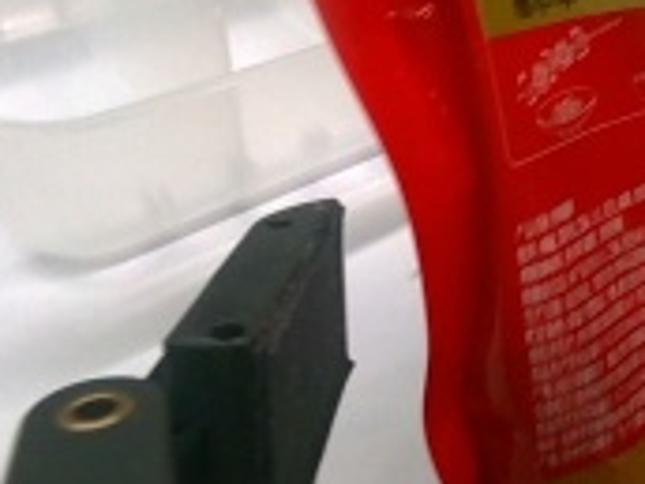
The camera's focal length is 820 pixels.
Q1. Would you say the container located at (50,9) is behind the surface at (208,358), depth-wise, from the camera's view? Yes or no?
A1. yes

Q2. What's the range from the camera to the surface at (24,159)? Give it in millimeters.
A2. approximately 198 mm

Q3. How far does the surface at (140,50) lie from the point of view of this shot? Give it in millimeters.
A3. approximately 260 mm

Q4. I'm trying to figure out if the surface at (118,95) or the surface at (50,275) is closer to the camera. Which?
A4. the surface at (50,275)

